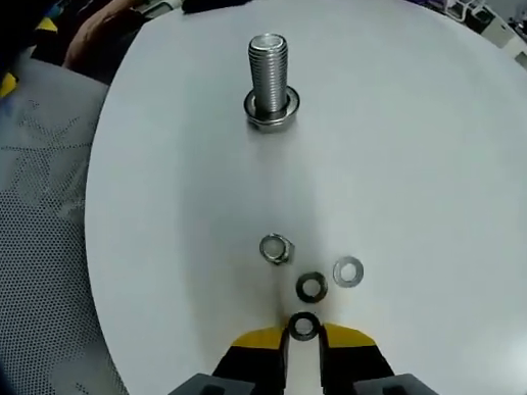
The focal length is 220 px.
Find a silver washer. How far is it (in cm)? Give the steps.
Pixel: (347, 273)
Edges: (348, 256), (348, 287)
Size in pixels = 287 − 256 = 31 px
Actual size ≈ 2.0 cm
Depth = focal length × actual size / size in pixels = 220 × 2.0 / 31 = 14.2 cm
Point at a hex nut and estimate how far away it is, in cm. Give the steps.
Pixel: (275, 248)
Edges: (264, 237), (288, 261)
Size in pixels = √((288 − 264)² + (261 − 237)²) = 34 px
Actual size ≈ 2.2 cm
Depth = focal length × actual size / size in pixels = 220 × 2.2 / 34 = 14.2 cm
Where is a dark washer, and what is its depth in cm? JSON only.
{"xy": [305, 326], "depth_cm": 12.5}
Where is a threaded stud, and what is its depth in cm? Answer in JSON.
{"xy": [268, 79], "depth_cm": 9.1}
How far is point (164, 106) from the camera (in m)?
0.142
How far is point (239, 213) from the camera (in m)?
0.135
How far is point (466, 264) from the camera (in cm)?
13.8
